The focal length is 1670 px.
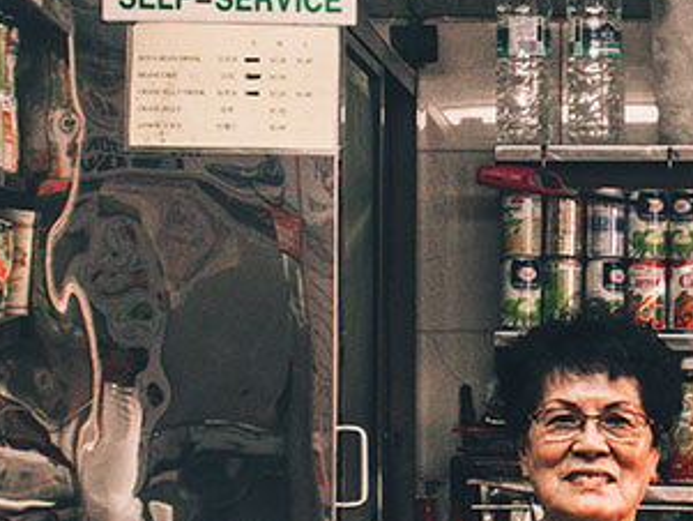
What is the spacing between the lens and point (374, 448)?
14.0ft

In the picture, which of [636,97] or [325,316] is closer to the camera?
[325,316]

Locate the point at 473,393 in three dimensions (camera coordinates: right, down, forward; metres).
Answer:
(0.36, 0.38, 4.75)

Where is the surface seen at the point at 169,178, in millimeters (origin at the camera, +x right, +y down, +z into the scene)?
(-342, -158, 3335)

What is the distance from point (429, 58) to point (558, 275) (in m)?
0.86

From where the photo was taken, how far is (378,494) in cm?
428

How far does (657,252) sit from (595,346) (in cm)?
147

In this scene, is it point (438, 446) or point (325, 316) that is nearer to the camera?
point (325, 316)

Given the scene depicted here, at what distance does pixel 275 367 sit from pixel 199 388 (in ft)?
0.50

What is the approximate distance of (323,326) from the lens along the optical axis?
10.9 feet

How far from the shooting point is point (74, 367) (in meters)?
3.32

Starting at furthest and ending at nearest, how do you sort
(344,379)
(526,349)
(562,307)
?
(562,307) → (344,379) → (526,349)

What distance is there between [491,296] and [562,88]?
0.68 meters

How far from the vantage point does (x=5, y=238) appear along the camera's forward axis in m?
3.32

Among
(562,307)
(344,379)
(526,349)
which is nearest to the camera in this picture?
(526,349)

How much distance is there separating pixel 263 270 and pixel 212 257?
101mm

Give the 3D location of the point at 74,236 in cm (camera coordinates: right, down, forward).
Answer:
(-52, -4, 334)

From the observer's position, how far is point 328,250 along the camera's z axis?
3.33 metres

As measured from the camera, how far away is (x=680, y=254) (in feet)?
14.0

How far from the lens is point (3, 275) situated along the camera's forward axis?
3315 millimetres

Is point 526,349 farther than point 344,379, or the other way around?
point 344,379

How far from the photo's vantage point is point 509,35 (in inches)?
173

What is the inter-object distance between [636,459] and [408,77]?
6.86 ft
